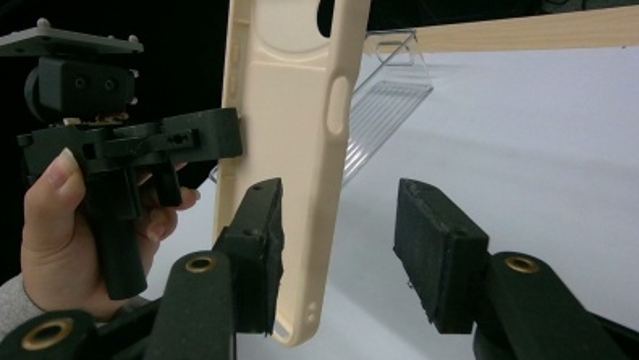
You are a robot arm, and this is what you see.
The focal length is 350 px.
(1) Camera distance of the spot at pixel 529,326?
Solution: 53 mm
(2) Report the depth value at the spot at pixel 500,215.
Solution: 262 mm
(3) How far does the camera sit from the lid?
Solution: I'd need a view that shows the lid, and this one doesn't.
